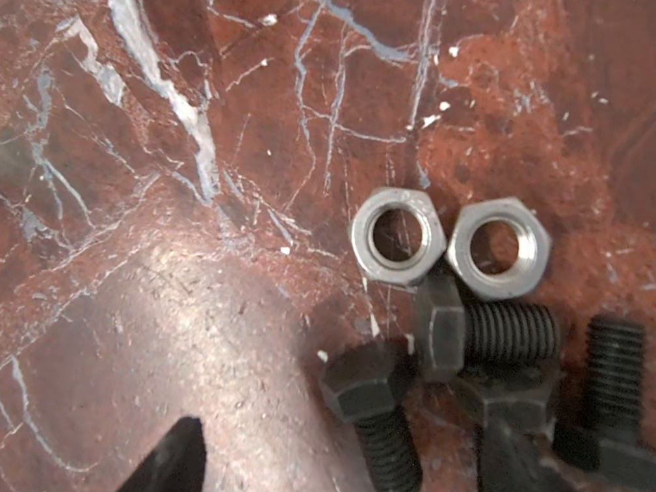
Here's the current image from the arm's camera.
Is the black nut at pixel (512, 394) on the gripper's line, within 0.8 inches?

no

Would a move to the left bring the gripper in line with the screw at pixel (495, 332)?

no

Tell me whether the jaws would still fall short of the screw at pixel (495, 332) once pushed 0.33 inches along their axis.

yes

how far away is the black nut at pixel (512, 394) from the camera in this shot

4.0 inches

